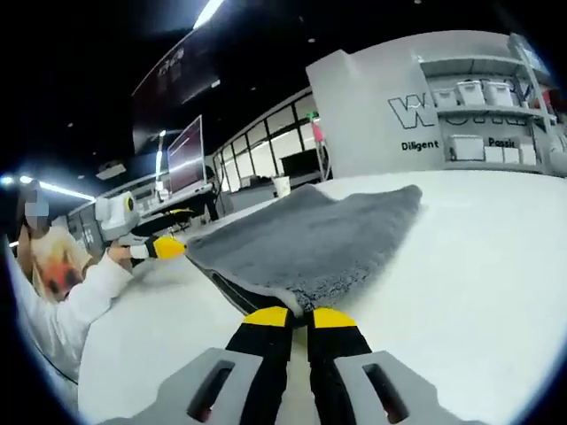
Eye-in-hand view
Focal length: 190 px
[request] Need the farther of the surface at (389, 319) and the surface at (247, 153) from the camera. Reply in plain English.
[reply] Ranking the surface at (389, 319) and the surface at (247, 153) by depth, the farther comes out as the surface at (247, 153).
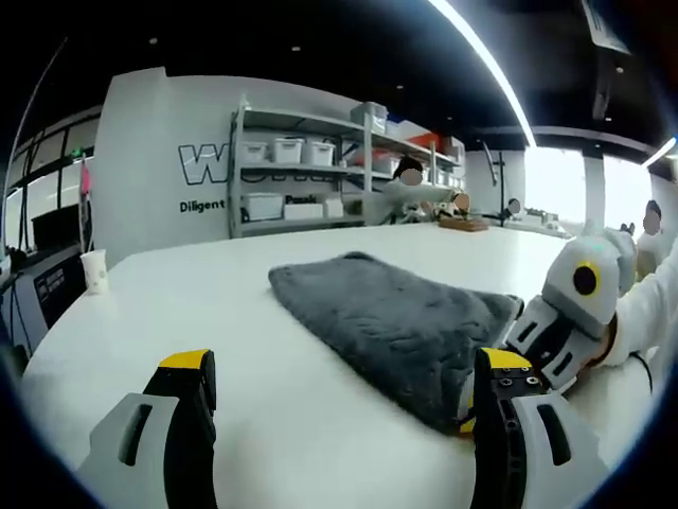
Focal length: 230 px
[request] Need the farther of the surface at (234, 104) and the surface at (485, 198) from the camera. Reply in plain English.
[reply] Ranking the surface at (234, 104) and the surface at (485, 198) by depth, the farther comes out as the surface at (485, 198).
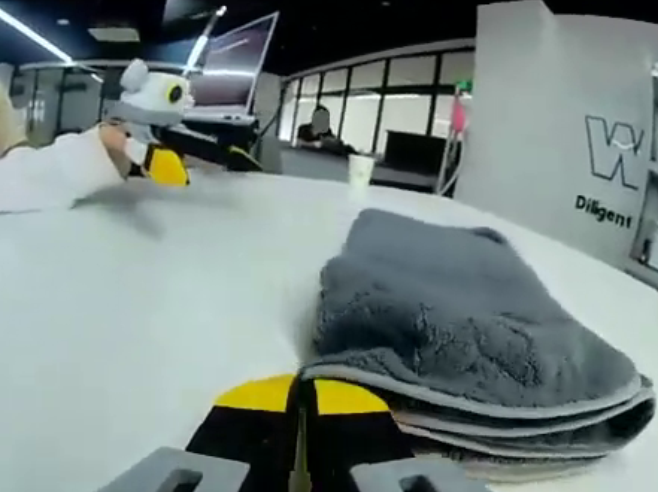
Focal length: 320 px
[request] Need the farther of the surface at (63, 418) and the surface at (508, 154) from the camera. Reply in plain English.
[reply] Ranking the surface at (63, 418) and the surface at (508, 154) by depth, the farther comes out as the surface at (508, 154).
